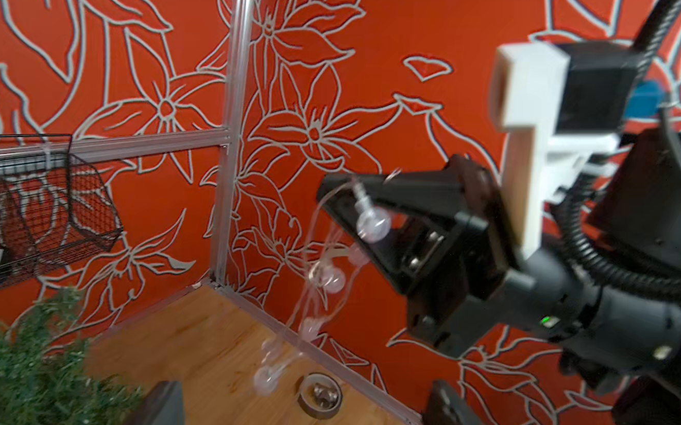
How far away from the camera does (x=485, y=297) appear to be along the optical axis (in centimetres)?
19.0

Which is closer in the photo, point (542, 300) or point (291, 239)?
point (542, 300)

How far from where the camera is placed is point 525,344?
669 millimetres

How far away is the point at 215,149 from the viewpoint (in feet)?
2.80

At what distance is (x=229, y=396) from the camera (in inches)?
26.22

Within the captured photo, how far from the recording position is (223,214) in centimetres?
93.7

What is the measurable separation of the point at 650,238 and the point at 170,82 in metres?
0.75

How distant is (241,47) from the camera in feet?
2.56

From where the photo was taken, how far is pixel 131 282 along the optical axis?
762 mm

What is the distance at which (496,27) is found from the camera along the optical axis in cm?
56.6

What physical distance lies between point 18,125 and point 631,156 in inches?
27.72

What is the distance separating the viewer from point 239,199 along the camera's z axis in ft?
3.01

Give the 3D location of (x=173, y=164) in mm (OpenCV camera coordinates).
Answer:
(-381, -104, 751)

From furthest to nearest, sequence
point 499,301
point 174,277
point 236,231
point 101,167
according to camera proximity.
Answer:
1. point 236,231
2. point 174,277
3. point 101,167
4. point 499,301

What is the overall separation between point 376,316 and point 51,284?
0.66 meters

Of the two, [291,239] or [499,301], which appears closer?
[499,301]

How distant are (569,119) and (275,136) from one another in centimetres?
70.8

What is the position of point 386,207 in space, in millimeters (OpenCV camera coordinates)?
(26, -3, 207)

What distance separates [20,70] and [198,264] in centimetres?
59.8

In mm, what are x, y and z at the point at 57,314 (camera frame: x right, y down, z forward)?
(-203, 68, 230)

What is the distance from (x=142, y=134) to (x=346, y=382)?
0.68 meters

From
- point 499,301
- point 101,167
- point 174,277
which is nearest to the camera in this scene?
point 499,301

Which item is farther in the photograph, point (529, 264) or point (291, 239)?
point (291, 239)
